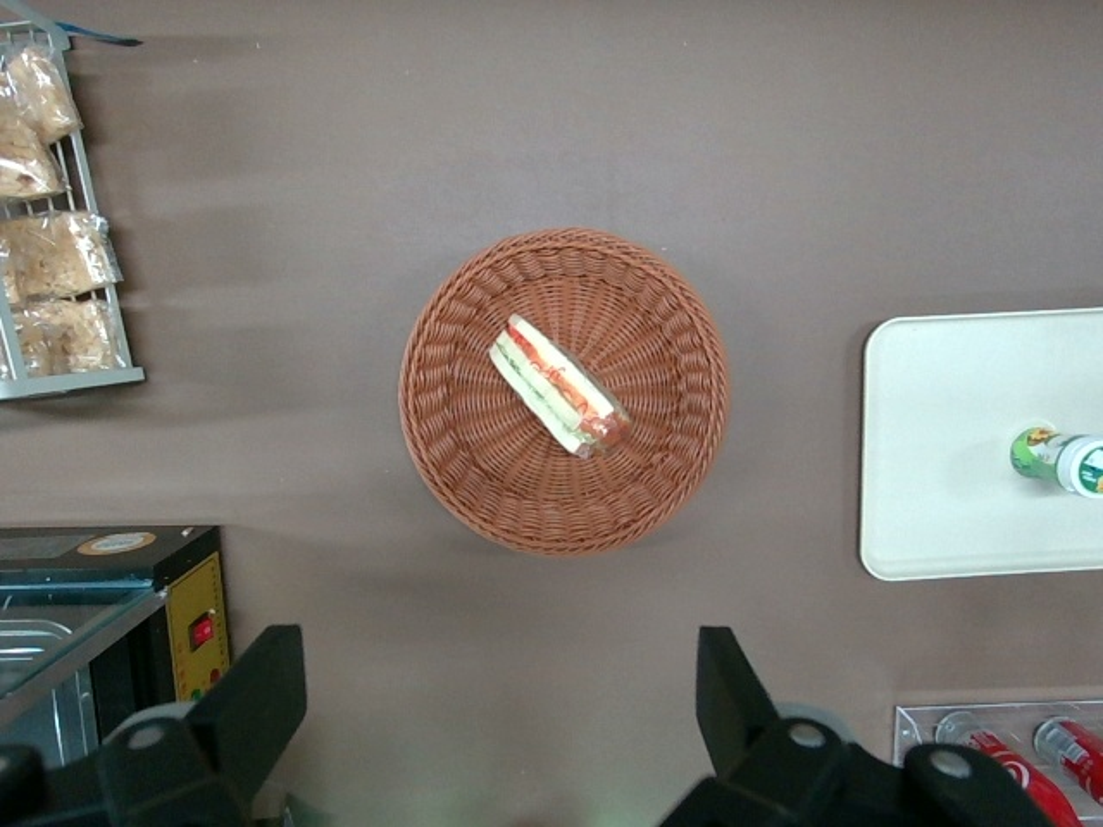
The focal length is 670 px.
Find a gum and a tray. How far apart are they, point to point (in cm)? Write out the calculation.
Gum: pixel (1055, 460), depth ≈ 57.9 cm
Tray: pixel (964, 416), depth ≈ 63.1 cm
Difference across the image ≈ 6.2 cm
Depth difference = 63.1 − 57.9 = 5.2 cm
Total distance = √(difference across the image² + depth difference²) = √(6.2² + 5.2²) = 8.1 cm
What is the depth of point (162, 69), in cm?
56.8
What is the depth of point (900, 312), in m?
0.616
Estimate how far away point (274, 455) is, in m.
0.627
